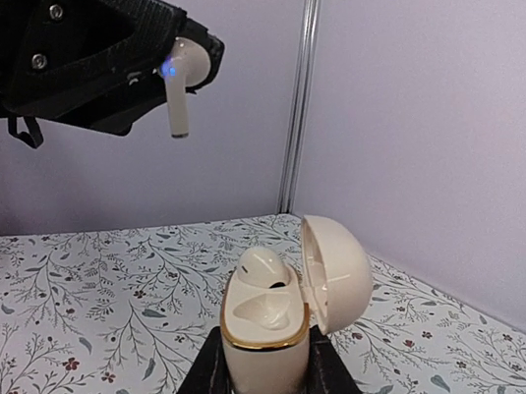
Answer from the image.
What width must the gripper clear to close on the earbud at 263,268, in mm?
I'd put it at 15 millimeters.

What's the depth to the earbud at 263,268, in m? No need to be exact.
0.09 meters or so.

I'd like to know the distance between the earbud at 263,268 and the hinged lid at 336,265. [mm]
About 21 millimeters.

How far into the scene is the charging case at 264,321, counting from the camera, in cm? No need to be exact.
7 centimeters, roughly.

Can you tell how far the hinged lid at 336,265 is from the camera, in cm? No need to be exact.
Close to 8 centimeters.

